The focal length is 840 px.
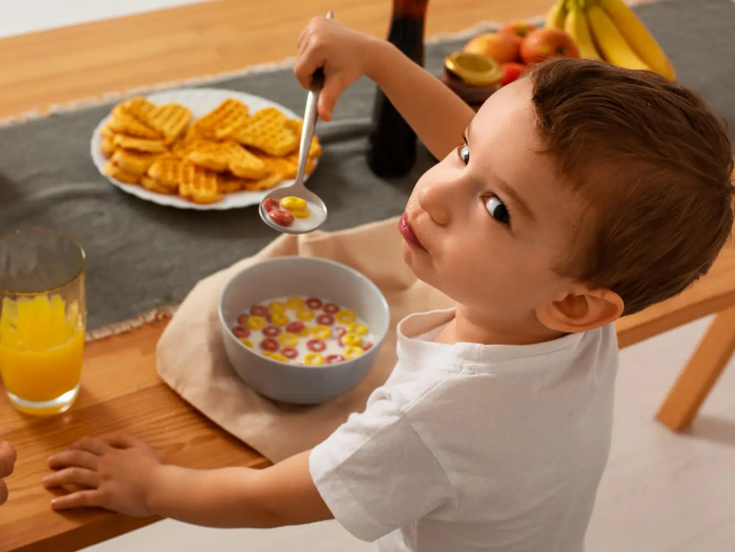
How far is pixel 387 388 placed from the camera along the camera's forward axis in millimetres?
729

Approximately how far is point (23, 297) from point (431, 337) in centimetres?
39

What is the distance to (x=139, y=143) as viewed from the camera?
110 cm

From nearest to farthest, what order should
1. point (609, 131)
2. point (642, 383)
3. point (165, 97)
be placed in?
point (609, 131), point (165, 97), point (642, 383)

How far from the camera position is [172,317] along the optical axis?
94 cm

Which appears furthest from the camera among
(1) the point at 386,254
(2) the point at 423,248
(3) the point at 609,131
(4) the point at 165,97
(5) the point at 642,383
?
(5) the point at 642,383

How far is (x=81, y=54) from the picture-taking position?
132 centimetres

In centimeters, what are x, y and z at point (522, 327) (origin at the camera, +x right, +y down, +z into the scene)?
(14, 4, 75)

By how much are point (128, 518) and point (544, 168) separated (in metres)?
0.49

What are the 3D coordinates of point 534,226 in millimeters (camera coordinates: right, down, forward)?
(128, -38, 653)

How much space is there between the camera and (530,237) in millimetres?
658

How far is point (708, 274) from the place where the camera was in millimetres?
1105

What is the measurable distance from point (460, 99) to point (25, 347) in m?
0.59

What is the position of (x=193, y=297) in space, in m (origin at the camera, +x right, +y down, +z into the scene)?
(-0.19, 0.02, 0.93)

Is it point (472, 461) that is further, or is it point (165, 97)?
point (165, 97)

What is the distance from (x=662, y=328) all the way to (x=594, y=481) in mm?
276

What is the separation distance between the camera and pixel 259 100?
125cm

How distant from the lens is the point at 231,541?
1.51 m

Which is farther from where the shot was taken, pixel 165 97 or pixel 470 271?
pixel 165 97

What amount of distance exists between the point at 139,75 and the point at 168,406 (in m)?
0.64

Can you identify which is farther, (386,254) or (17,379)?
(386,254)

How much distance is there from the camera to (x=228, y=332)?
83cm

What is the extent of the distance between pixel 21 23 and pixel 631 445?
6.62ft
